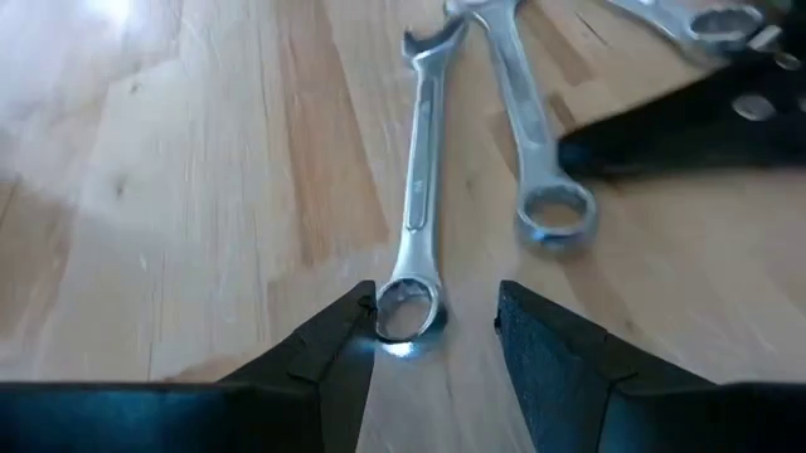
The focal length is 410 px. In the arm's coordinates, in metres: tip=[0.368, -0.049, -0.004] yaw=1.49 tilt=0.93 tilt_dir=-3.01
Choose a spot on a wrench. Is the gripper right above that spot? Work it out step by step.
Wrench: at (420, 215)
Where the gripper would land: (447, 307)
Gap right in the image ≈ -0.007 m
Gap up in the image ≈ 0.030 m
Image right, in the arm's axes = (cos(yaw), sin(yaw)) = (cos(1.49), sin(1.49)) = (0.081, 0.997)
Image up, in the arm's axes = (-sin(yaw), cos(yaw)) = (-0.997, 0.081)
Move = gap right × image right + gap up × image up = -0.007 × (0.081, 0.997) + 0.030 × (-0.997, 0.081) = (-0.030, -0.005) m
New position = tip + move = (0.368, -0.049) + (-0.030, -0.005) = (0.338, -0.054) m
Distance to move = √((-0.030)² + (-0.005)²) = 0.030 m
Lined up (within 0.02 m)? 0.030 ≥ 0.02, so no
